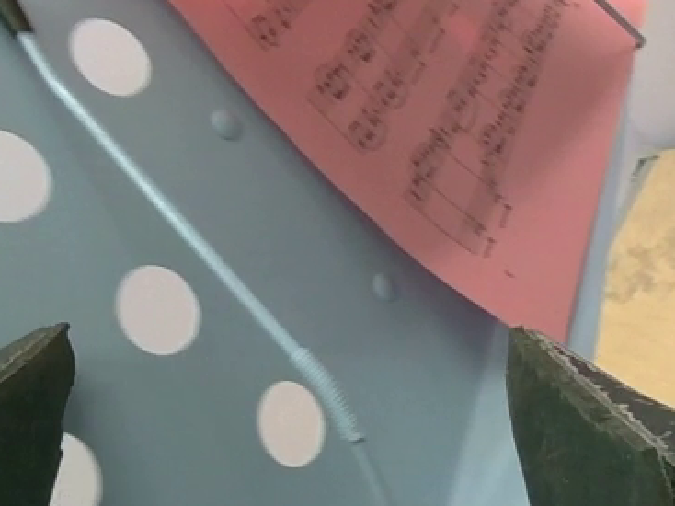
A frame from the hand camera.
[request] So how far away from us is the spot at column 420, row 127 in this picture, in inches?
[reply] 10.0 in from the camera.
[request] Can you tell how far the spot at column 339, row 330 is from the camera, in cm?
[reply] Roughly 21.0 cm from the viewpoint.
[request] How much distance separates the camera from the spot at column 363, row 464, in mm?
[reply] Somewhere near 201 mm.
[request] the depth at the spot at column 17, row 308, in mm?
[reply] 152 mm or so.
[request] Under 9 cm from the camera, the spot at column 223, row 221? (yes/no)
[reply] no
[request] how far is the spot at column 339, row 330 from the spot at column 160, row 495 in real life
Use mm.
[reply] The distance is about 67 mm.
